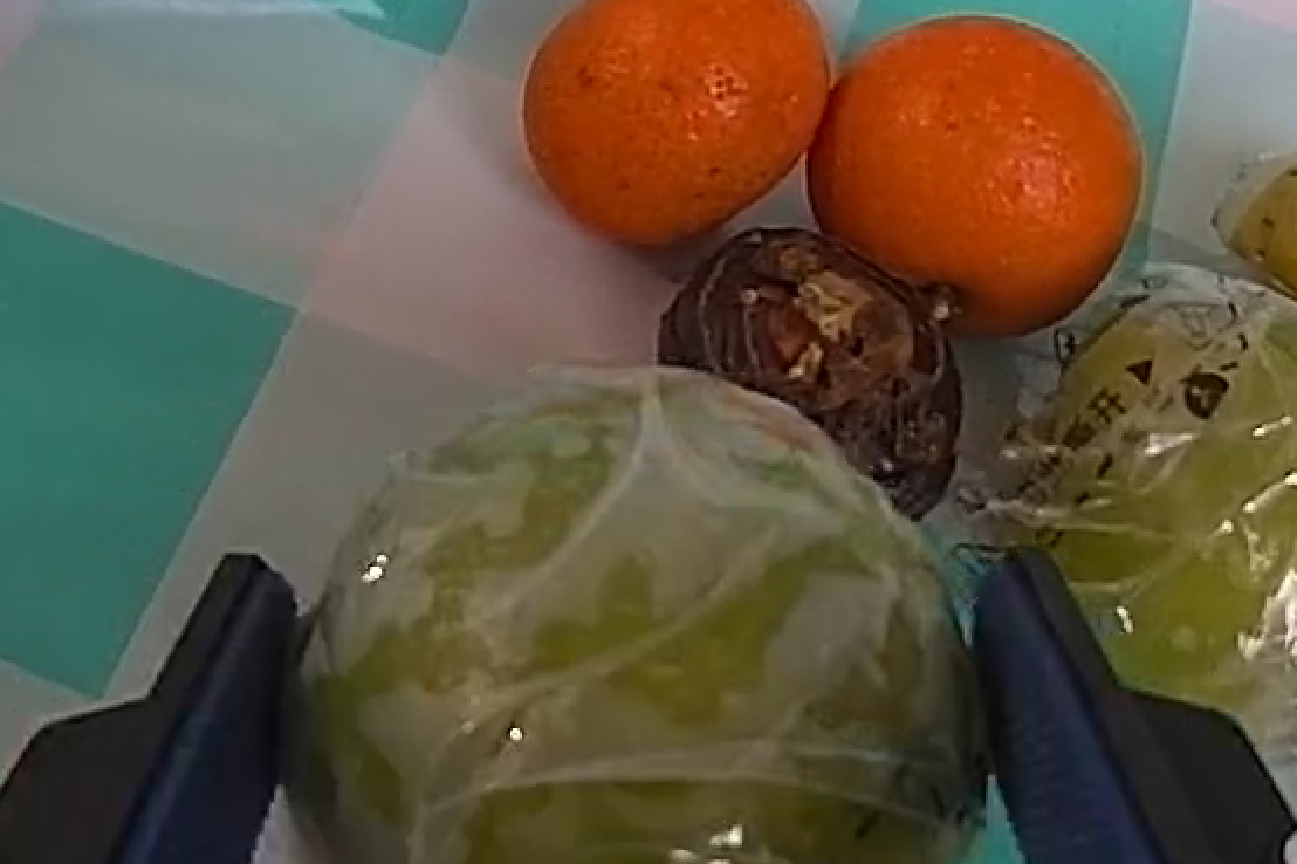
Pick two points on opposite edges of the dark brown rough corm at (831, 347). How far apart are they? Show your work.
Actual size: about 3.7 cm
Opposite edges: (697, 265), (962, 428)
Apparent size = sqrt((962 - 697)^2 + (428 - 265)^2) = 311 px
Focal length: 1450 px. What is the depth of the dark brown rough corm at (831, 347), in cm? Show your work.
Depth = focal length * actual size / apparent size = 1450 * 3.7 / 311 = 17.3 cm
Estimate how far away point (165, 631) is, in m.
0.14
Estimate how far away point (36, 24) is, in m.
0.19
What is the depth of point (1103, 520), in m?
0.15
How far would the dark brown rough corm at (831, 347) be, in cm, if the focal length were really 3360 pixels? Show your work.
Depth = focal length * actual size / apparent size = 3360 * 3.7 / 311 = 40.0 cm
